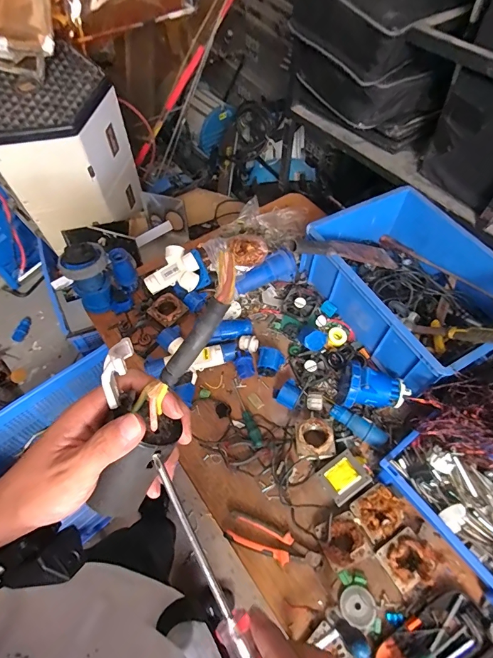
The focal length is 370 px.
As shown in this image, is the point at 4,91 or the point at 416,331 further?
the point at 4,91

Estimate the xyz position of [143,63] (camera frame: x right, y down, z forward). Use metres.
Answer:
(-0.473, -1.224, 1.706)

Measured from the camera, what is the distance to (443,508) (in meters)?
0.688

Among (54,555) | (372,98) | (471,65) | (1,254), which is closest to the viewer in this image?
(54,555)

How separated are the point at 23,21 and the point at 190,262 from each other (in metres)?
0.950

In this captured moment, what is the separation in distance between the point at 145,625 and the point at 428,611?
1.752 ft

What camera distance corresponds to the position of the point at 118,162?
143.6 cm

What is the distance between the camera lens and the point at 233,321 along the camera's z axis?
964 mm

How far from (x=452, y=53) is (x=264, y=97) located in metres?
1.536

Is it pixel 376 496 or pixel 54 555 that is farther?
pixel 376 496

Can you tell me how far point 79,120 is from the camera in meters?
1.172

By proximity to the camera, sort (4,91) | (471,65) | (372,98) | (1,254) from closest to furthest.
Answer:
1. (471,65)
2. (372,98)
3. (4,91)
4. (1,254)

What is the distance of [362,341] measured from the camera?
3.084ft

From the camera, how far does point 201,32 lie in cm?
149.8

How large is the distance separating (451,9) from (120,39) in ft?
4.270

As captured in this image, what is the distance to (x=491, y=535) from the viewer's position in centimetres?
67.0

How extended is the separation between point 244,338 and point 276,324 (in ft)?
0.354

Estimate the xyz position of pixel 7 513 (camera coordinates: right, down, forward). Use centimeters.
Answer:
(-14.8, 11.4, 22.8)

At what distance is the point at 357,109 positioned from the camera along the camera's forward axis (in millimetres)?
1084

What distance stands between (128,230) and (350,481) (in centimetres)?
128.0

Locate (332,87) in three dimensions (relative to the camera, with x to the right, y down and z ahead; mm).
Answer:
(259, -725, 1110)

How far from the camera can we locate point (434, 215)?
1.042 m

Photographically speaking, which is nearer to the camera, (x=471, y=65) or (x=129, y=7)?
(x=471, y=65)
